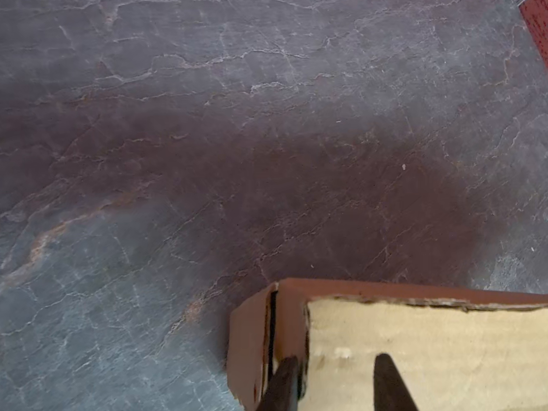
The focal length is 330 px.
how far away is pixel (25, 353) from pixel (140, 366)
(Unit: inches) It's about 2.7 inches.
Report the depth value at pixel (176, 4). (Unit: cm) It's roughly 35.4 centimetres from the lens.
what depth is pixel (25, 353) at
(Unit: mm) Somewhere near 255 millimetres.
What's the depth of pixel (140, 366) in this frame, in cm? 26.8 centimetres, roughly.
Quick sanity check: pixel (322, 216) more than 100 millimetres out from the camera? Yes.
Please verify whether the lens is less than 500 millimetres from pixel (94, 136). Yes.
